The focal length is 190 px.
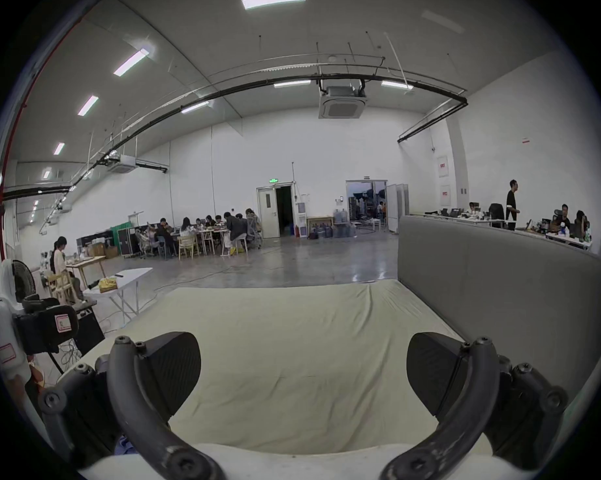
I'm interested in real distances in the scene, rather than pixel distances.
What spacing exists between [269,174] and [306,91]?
343.6 cm

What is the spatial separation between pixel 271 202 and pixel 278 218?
68.6 centimetres

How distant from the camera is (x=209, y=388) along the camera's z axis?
1.601ft

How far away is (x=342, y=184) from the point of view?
22.002 ft

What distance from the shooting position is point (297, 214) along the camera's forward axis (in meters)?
6.874

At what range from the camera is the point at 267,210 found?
23.194ft

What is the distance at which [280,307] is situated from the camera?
43.78 inches

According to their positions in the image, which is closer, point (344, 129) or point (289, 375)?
point (289, 375)

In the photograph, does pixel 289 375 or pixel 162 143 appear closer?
pixel 289 375

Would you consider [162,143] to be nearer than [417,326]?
No

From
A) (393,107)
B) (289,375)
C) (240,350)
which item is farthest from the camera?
(393,107)

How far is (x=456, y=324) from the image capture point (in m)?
0.601

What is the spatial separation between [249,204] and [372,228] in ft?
16.619

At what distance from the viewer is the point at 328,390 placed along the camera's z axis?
48.5 cm

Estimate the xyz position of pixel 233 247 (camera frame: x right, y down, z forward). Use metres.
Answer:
(-1.835, 0.187, 4.875)

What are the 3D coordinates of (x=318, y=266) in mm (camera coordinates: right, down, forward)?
(352, 505, 3531)

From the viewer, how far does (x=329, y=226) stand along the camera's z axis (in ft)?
21.287

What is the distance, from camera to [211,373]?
1.843 ft

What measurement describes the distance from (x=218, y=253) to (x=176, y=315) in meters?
4.645

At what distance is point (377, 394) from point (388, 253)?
3914mm

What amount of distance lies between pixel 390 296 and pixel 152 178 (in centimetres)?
1050.3

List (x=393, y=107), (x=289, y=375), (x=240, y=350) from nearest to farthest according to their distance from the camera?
1. (x=289, y=375)
2. (x=240, y=350)
3. (x=393, y=107)

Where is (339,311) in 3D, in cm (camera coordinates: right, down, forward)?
(22.2, 41.1, 100.5)
